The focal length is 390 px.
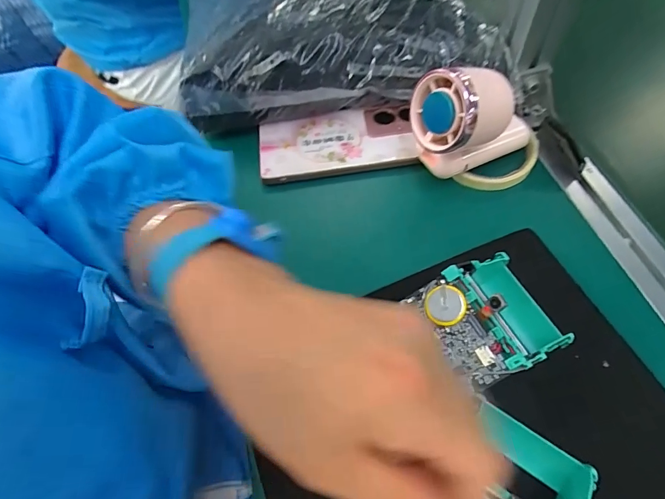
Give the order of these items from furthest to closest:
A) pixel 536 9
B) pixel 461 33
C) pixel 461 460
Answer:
pixel 461 33 > pixel 536 9 > pixel 461 460

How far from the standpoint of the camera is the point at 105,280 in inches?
8.15

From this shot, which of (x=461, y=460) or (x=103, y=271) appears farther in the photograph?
(x=103, y=271)

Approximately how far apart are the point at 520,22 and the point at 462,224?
0.589ft

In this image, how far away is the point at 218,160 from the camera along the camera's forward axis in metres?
0.233

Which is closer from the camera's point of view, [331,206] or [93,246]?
[93,246]

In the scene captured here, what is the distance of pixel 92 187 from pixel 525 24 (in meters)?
0.347

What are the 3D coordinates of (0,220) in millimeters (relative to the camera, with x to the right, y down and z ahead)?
(-144, -13, 177)

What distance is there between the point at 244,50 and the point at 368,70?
4.25 inches

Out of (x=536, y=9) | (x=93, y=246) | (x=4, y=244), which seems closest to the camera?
(x=4, y=244)

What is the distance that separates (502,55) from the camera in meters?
0.346

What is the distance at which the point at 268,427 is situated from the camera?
0.446 feet

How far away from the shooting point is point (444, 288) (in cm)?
23.6

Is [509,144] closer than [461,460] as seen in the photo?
No

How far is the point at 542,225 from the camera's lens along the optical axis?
35.1 cm

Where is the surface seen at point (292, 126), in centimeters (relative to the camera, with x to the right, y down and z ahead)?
(-3.8, -11.9, 38.0)

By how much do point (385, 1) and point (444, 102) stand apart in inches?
5.41

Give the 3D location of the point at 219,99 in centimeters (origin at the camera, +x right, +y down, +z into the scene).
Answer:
(-9.7, -13.1, 34.6)

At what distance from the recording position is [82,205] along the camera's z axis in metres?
0.199

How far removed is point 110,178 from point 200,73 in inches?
7.62

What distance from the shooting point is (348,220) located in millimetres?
380

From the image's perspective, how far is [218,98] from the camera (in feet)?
1.133

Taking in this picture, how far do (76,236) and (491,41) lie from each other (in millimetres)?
360
